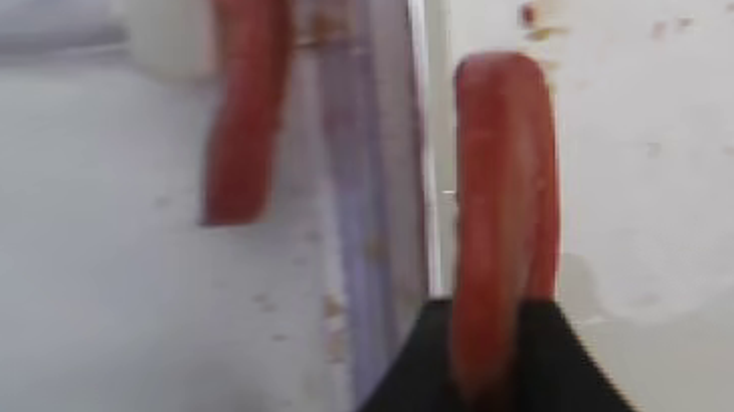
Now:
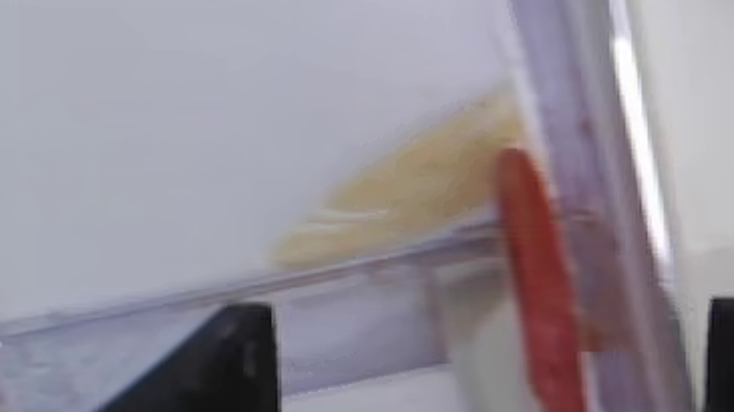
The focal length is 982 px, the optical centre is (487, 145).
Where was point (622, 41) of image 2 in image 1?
out of view
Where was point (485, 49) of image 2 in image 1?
out of view
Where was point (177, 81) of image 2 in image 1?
out of view
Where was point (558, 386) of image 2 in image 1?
out of view
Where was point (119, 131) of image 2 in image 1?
out of view
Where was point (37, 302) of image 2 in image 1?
out of view
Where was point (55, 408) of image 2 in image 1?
out of view
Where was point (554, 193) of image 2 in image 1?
out of view
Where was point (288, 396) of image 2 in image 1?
out of view
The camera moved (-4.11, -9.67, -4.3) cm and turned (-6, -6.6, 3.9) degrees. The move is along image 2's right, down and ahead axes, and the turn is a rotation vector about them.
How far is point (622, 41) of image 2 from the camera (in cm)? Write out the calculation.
Match in image 1: out of view, so can't triangulate
Estimated depth ≈ 23.9 cm
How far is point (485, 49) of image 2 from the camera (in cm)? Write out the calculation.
Match in image 1: out of view, so can't triangulate
Estimated depth ≈ 23.9 cm
